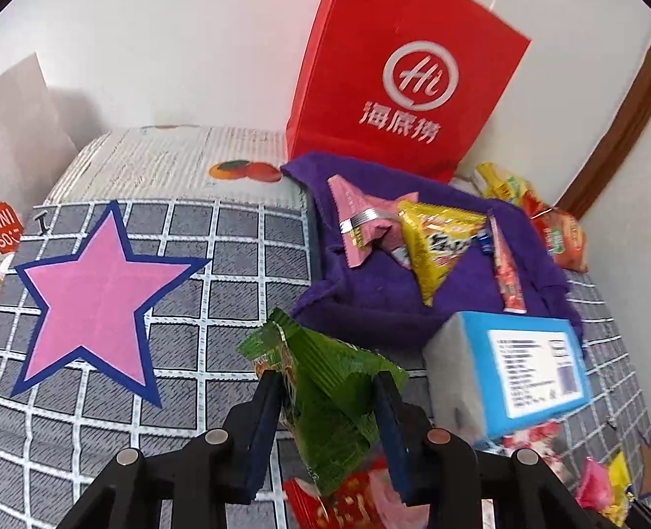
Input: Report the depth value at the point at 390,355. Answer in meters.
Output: About 0.219 meters.
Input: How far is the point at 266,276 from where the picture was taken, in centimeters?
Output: About 23.5 centimeters.
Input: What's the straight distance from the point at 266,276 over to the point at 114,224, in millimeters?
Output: About 151 millimeters.
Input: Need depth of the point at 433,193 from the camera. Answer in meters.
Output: About 0.357 meters.
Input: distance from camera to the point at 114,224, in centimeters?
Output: About 22.4 centimeters.
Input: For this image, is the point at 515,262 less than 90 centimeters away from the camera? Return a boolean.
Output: True
